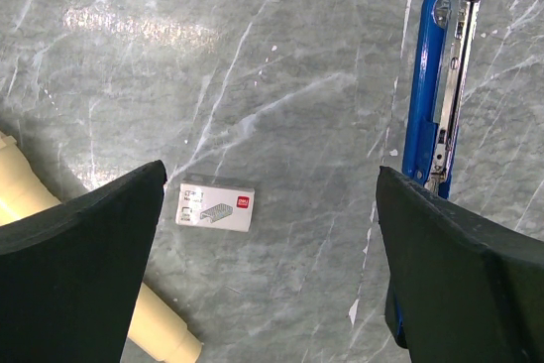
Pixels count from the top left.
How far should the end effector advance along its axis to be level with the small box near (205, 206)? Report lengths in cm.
5.2 cm
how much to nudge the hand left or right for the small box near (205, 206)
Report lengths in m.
0.052 m to the left
